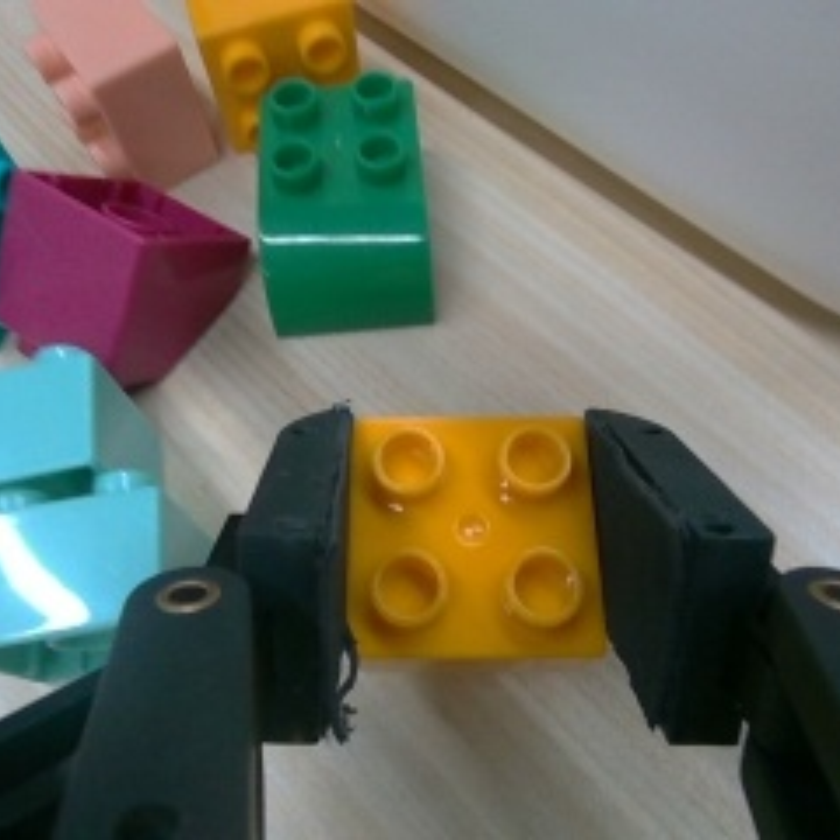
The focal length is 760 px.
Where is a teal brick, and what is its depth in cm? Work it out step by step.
Position in the image: (344, 197)
Endpoints: (331, 89), (351, 326)
Size in the image = √((351 - 331)² + (326 - 89)²) = 238 px
Physical size ≈ 4.8 cm
Distance from the camera = focal length × physical size / size in the image = 760 × 4.8 / 238 = 15.3 cm
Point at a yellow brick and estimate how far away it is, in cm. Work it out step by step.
Position in the image: (470, 551)
Endpoints: (476, 418), (476, 656)
Size in the image = 656 - 418 = 238 px
Physical size ≈ 3.0 cm
Distance from the camera = focal length × physical size / size in the image = 760 × 3.0 / 238 = 9.6 cm
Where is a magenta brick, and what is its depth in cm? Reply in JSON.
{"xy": [120, 271], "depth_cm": 12.7}
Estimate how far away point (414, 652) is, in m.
0.09
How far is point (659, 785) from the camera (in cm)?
11.4
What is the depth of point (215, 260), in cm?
14.3
